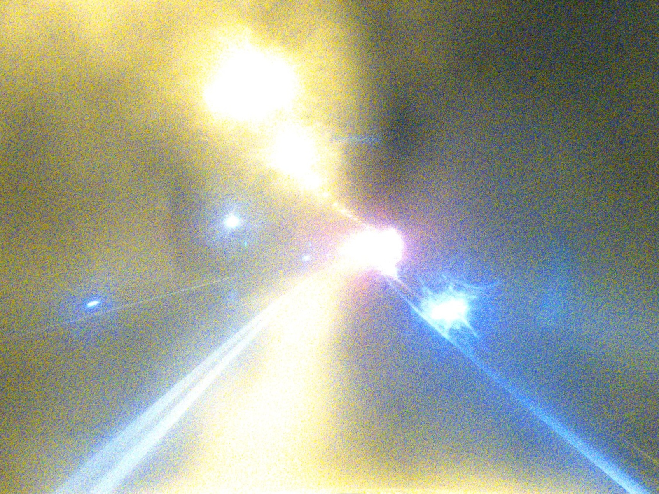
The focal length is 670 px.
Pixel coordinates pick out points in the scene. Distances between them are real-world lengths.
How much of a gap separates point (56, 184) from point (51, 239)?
4.13 ft

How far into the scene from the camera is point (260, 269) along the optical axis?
127ft

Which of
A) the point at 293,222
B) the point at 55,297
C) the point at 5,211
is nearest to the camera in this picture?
the point at 5,211

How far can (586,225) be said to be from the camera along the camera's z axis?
10.0 m

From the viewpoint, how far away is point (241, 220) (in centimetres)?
4515

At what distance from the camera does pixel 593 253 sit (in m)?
9.69

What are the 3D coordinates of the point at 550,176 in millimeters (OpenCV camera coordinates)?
(3927, -1197, 11688)

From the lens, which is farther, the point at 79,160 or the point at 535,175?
the point at 79,160

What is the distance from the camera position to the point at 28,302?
14.1 metres

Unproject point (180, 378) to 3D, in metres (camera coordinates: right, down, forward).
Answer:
(-1.60, 1.34, 7.18)

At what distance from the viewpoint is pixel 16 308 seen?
13.7 meters

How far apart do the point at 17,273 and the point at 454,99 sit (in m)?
10.4

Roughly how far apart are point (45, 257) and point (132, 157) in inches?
234

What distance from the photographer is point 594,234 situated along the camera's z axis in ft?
31.6

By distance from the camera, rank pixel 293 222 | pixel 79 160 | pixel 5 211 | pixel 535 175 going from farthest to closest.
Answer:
pixel 293 222 > pixel 79 160 > pixel 5 211 > pixel 535 175

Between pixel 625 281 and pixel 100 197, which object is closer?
pixel 625 281

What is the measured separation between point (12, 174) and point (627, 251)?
464 inches

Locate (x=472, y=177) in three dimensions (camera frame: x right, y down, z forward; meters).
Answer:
(3.97, -1.84, 18.39)

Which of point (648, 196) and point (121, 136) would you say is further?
point (121, 136)

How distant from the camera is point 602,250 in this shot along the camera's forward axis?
922cm

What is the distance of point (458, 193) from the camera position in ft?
69.0

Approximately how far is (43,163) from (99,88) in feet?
6.66

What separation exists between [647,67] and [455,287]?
1326 cm
